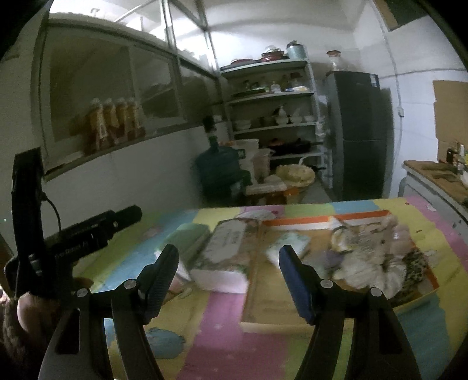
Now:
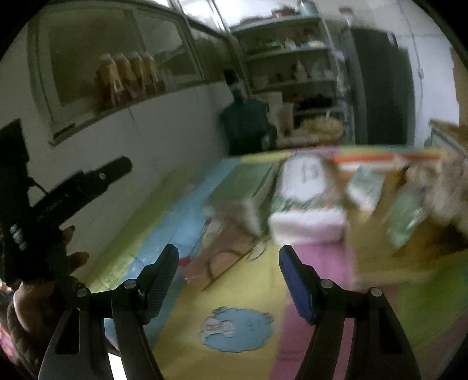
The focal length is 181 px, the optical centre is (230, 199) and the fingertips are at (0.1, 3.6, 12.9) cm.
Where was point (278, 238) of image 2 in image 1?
[200, 285]
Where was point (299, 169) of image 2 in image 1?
[225, 233]
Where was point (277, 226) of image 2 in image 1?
[196, 277]
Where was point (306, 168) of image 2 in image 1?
[230, 234]
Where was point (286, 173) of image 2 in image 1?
[215, 235]
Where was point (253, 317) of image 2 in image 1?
[172, 337]
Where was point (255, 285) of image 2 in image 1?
[179, 316]
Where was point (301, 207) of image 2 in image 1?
[211, 267]
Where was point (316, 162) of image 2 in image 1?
[241, 228]
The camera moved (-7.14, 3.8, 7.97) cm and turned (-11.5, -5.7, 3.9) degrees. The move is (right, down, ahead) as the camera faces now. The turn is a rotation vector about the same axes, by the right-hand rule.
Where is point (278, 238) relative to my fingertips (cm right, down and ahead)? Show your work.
Match in image 1: (200, 285)
Lens distortion: too large to triangulate
Estimated depth ≈ 21.1 cm
Right of the camera ≈ 5.8 cm
Down from the camera ≈ 4.7 cm
Offset = (right, down, depth) − fingertips = (5.8, 4.7, 21.1) − (0.1, 3.6, 12.9) = (5.7, 1.1, 8.2) cm
Between the fingers? no
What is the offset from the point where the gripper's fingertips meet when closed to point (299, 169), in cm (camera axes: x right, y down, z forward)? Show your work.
Match in image 1: (225, 233)
Lens distortion: too large to triangulate
Estimated depth ≈ 23.5 cm
Right of the camera ≈ 9.7 cm
Down from the camera ≈ -4.2 cm
Offset = (right, down, depth) − fingertips = (9.7, -4.2, 23.5) − (0.1, 3.6, 12.9) = (9.6, -7.8, 10.6) cm
Between the fingers? no
